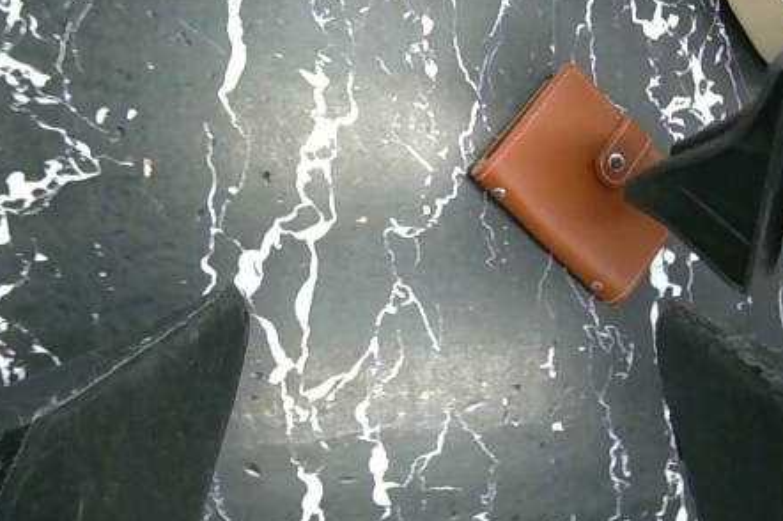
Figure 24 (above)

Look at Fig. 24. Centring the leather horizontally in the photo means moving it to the left.
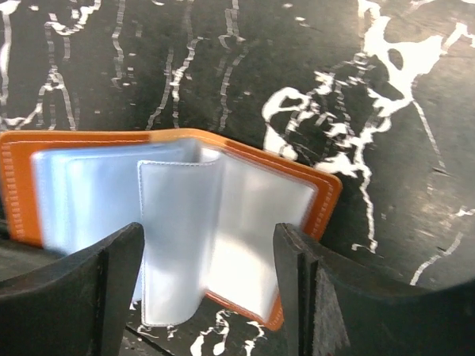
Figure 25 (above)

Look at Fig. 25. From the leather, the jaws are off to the right as seen in the photo.
